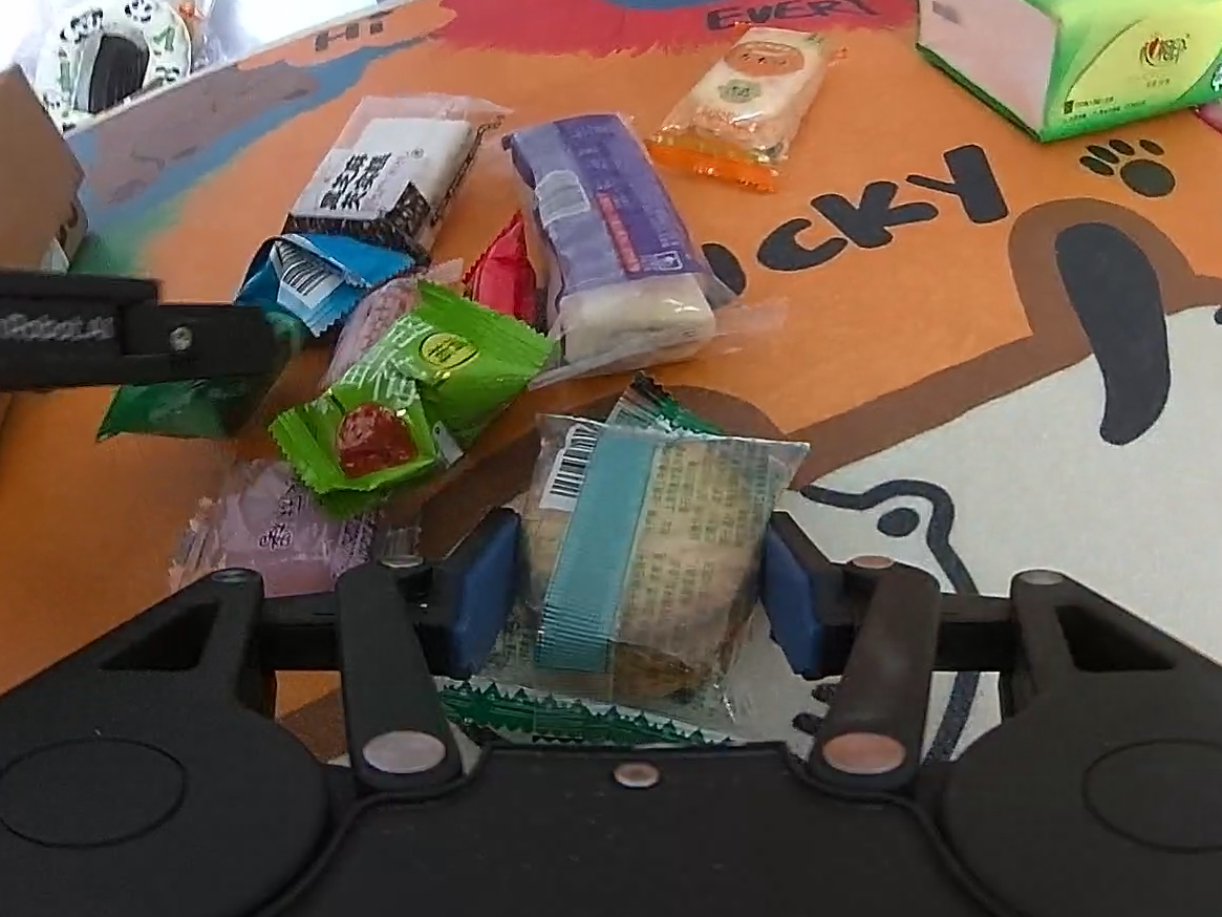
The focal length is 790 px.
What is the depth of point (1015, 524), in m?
0.16
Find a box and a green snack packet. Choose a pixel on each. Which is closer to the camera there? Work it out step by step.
Box: at (1088, 34), depth: about 23.5 cm
Green snack packet: at (453, 361), depth: about 16.8 cm
Depths: 16.8 < 23.5
Closer to the camera: green snack packet
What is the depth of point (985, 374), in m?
0.20
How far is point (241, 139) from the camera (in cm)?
37.9
